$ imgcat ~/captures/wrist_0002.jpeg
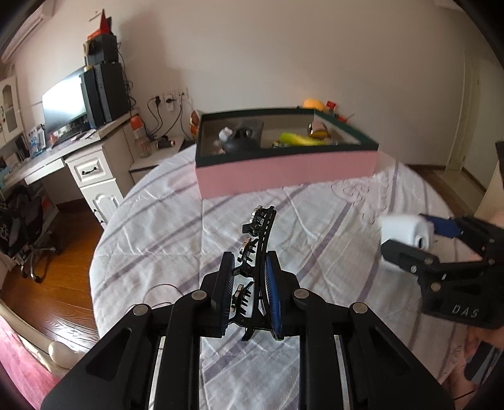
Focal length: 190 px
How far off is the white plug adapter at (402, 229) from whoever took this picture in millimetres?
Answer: 116 millimetres
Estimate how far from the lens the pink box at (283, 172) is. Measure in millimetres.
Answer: 246 millimetres
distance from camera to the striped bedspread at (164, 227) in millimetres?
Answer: 208 millimetres
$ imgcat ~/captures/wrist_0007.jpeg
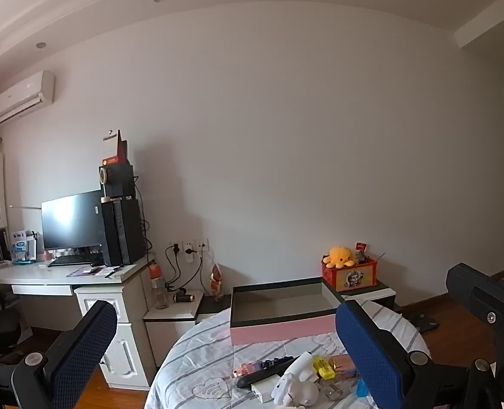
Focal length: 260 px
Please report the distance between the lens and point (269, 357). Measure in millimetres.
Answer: 470 millimetres
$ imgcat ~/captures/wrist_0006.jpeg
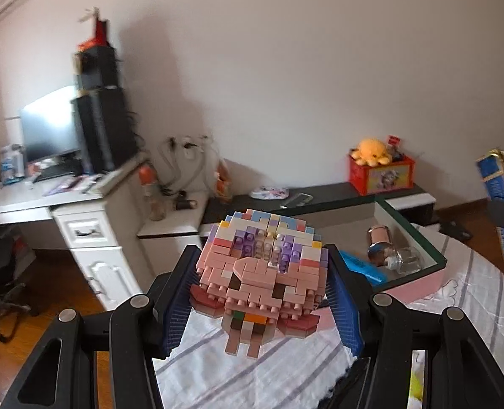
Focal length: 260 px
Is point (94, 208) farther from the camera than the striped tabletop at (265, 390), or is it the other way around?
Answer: Point (94, 208)
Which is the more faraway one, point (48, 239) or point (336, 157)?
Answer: Point (48, 239)
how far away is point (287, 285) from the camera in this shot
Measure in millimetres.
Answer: 89 millimetres
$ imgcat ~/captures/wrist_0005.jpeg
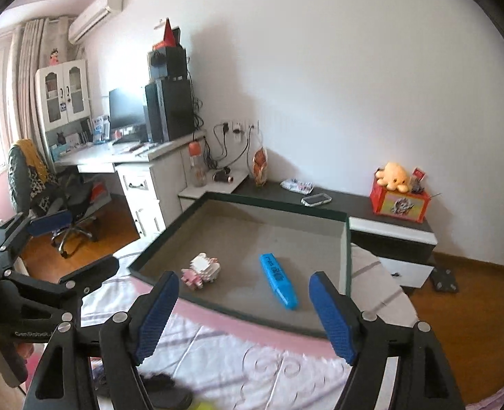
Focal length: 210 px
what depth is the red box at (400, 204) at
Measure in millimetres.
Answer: 927 millimetres
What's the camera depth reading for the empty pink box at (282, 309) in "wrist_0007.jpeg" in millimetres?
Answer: 688 millimetres
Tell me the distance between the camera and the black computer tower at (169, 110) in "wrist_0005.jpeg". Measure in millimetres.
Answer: 1038 millimetres
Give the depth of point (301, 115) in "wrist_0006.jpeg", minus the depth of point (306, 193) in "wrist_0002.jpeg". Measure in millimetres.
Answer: 1017 millimetres
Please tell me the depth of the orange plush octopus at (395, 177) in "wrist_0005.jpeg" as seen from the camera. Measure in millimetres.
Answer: 895 millimetres
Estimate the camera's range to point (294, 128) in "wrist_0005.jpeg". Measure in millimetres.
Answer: 1160 millimetres
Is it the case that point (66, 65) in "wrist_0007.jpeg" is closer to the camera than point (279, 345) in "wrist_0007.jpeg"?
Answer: No
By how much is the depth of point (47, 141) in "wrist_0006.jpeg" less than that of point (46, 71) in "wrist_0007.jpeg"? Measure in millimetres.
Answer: 343 millimetres
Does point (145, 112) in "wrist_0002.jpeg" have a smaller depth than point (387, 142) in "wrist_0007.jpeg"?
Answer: Yes
